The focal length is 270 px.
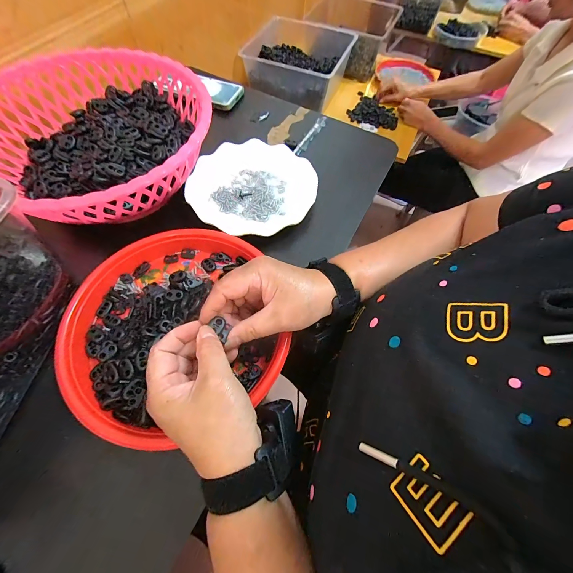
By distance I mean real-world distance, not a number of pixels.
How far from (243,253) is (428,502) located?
0.29 meters

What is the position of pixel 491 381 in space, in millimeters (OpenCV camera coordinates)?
(122, 56, 163)

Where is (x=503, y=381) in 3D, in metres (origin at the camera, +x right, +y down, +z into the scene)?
(0.127, 0.056, 0.160)

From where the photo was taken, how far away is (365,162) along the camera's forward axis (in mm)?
493

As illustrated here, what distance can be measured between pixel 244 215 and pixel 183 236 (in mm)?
91

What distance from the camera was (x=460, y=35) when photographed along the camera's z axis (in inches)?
44.17

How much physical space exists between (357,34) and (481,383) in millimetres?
1123

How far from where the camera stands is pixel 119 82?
419 mm

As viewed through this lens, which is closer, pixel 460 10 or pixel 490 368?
pixel 490 368

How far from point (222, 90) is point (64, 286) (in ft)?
1.48

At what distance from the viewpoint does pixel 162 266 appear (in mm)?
358

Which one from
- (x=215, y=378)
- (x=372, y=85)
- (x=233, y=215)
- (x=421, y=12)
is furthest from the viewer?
(x=421, y=12)

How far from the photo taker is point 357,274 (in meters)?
0.28

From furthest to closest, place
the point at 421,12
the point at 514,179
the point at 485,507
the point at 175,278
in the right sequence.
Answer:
the point at 421,12 → the point at 514,179 → the point at 175,278 → the point at 485,507

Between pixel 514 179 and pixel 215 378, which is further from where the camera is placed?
pixel 514 179

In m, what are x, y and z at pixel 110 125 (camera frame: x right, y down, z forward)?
(-0.248, -0.226, 0.385)

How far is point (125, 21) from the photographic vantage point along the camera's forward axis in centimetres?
49.9

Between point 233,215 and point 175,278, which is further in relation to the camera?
point 233,215

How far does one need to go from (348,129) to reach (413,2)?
1.19 metres

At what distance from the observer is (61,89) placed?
40.2 centimetres

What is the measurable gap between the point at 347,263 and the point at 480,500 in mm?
204

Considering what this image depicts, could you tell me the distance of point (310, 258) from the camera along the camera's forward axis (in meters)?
0.47

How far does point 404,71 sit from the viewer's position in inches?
39.80
